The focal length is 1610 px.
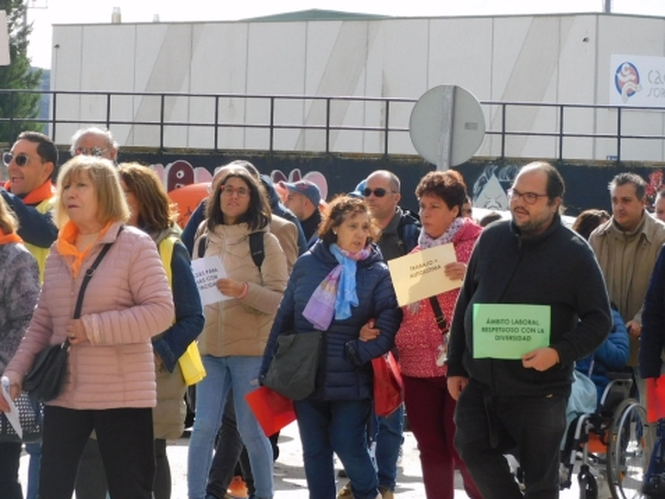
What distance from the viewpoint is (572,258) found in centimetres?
677

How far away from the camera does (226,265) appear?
8.62 metres

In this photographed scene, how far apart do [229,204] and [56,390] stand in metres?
2.49

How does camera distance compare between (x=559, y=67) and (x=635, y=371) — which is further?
(x=559, y=67)

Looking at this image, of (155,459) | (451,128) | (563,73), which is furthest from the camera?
(563,73)

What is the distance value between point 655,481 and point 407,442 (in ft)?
12.5

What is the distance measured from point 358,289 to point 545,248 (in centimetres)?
159

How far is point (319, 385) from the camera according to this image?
26.4ft

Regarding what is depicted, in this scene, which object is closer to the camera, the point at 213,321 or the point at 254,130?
the point at 213,321

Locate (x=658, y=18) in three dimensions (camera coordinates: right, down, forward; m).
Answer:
(8.52, -6.02, 41.97)

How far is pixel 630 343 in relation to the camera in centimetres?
1019

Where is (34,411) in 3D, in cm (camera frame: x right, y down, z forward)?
(-120, 65, 649)

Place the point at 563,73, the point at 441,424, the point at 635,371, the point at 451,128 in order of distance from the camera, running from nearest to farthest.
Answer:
the point at 441,424
the point at 635,371
the point at 451,128
the point at 563,73

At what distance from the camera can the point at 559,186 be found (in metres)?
6.92

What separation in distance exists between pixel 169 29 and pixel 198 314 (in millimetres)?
38955

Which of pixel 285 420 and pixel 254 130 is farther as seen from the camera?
pixel 254 130

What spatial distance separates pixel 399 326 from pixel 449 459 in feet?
2.33

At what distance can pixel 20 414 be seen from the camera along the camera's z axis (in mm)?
6407

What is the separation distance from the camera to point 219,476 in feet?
29.5

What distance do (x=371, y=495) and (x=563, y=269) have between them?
1976 mm

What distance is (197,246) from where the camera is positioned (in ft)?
29.0

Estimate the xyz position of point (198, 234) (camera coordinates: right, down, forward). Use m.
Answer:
(-0.74, -0.08, 8.96)

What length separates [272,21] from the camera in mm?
44271
